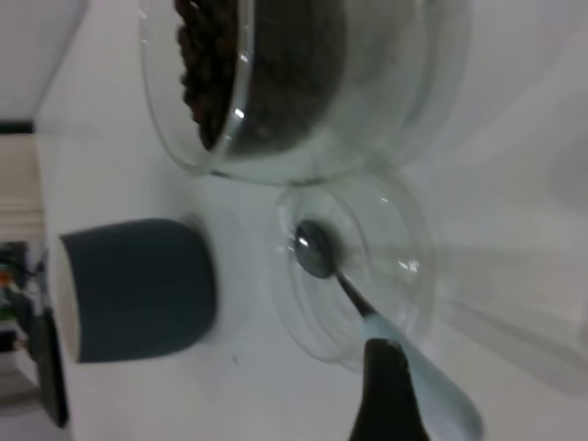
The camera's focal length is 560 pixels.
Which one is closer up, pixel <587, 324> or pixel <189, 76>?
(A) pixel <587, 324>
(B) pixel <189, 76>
A
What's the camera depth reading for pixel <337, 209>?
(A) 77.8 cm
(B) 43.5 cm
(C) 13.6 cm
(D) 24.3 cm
D
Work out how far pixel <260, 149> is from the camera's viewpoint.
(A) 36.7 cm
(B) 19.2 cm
B
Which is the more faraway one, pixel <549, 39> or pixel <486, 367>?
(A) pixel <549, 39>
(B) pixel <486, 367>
B
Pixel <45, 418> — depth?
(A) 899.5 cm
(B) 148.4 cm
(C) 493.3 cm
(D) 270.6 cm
D
